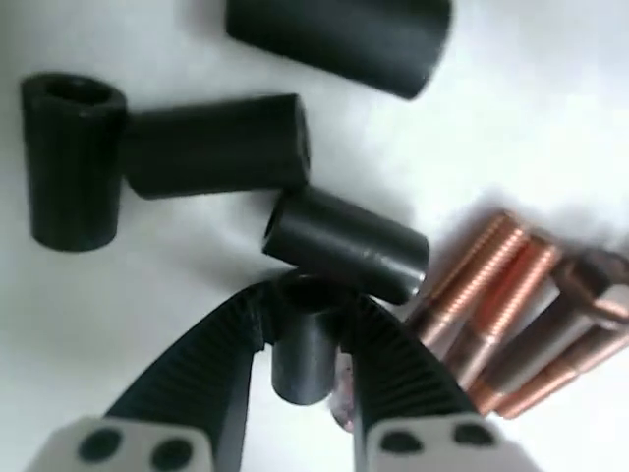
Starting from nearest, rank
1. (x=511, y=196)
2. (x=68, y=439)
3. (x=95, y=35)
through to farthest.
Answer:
1. (x=68, y=439)
2. (x=95, y=35)
3. (x=511, y=196)

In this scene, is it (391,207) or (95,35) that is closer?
(95,35)

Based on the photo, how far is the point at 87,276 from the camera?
0.13m

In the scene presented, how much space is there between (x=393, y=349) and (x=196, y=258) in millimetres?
62

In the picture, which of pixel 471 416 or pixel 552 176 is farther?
pixel 552 176

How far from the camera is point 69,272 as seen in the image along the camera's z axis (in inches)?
5.19

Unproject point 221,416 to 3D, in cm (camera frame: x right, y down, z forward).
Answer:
(-1.9, 3.4, 8.5)

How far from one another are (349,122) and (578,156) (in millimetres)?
57

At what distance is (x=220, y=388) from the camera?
9.1cm

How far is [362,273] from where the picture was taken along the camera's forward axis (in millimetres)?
112

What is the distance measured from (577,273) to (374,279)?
0.05 metres

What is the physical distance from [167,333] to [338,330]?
0.203 feet

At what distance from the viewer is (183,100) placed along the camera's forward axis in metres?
0.10

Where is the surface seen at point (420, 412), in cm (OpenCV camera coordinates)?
(1.9, 3.4, 8.6)

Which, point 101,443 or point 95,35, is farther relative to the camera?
point 95,35

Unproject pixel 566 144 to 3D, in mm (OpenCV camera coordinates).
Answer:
(58, -22, 107)

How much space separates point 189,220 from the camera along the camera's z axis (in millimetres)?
122

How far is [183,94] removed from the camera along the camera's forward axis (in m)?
0.10

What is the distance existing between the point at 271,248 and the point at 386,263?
0.03 m

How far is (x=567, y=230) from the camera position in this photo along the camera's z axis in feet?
0.40

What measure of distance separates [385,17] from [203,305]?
9.9cm

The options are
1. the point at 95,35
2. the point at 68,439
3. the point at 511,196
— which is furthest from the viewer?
the point at 511,196

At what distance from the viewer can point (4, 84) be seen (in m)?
0.10
